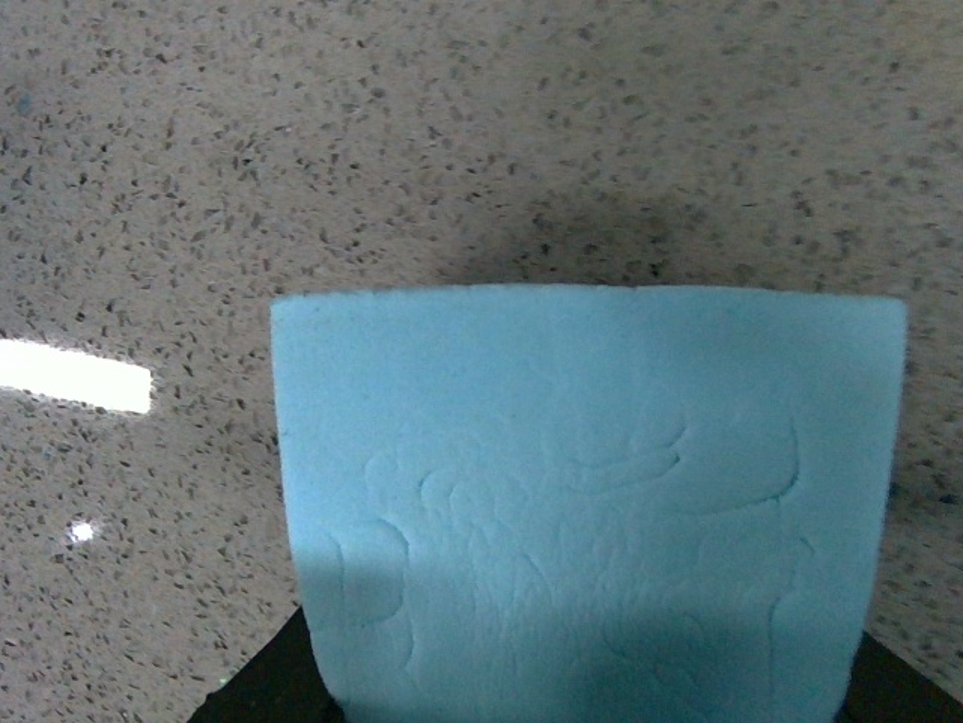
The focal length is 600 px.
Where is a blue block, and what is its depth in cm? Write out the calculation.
Pixel: (602, 497)
Edges: (285, 504), (885, 504)
Apparent span = 885 - 285 = 600 px
Real span ≈ 5.7 cm
Distance = focal length * real span / apparent span = 600 * 5.7 / 600 = 5.7 cm
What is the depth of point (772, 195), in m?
0.12
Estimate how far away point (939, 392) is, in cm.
11.5
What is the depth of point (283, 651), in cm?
6.6
